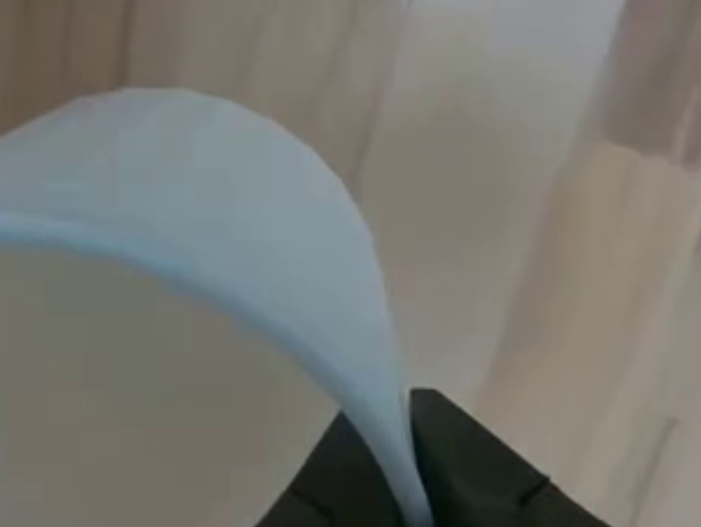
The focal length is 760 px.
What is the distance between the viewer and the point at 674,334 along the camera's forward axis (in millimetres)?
195

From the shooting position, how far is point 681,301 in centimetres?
19.2

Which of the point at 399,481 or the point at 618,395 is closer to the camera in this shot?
the point at 399,481

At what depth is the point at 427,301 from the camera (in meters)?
0.183

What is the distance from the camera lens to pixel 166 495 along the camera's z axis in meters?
0.134

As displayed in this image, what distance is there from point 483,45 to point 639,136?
0.043m

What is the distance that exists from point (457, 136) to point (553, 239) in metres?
0.035

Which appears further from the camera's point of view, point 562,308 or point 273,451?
point 562,308

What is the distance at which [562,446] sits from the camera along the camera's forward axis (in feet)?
0.658

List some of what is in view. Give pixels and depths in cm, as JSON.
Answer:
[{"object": "white mug", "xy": [3, 381], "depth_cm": 12.6}]

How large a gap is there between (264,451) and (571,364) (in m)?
0.090

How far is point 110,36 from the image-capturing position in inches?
6.13

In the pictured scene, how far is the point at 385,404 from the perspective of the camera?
81 millimetres

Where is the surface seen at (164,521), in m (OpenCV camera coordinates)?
(-0.033, 0.046, 0.132)

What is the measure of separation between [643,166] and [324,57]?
0.079 m

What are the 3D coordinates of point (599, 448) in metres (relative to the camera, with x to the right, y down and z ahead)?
(0.066, 0.049, 0.202)

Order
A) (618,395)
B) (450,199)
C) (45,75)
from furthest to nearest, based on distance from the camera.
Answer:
(618,395), (450,199), (45,75)

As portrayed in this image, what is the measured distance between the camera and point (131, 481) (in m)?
0.134
